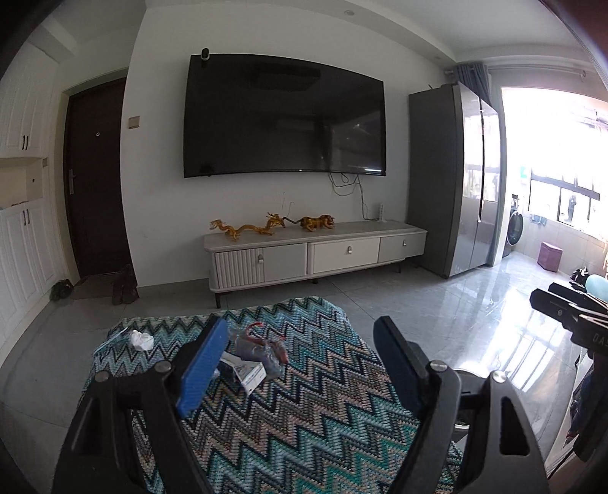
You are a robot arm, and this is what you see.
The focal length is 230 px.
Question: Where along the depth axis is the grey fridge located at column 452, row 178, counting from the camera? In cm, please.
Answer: 156

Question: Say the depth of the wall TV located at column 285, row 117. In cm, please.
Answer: 139

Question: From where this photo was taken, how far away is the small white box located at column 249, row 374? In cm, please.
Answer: 34

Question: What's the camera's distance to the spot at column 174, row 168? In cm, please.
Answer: 129

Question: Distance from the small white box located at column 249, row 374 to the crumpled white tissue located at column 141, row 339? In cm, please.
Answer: 27

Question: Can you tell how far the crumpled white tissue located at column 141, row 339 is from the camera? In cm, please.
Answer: 40

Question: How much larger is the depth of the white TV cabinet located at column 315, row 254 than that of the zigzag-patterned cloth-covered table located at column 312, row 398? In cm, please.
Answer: 123

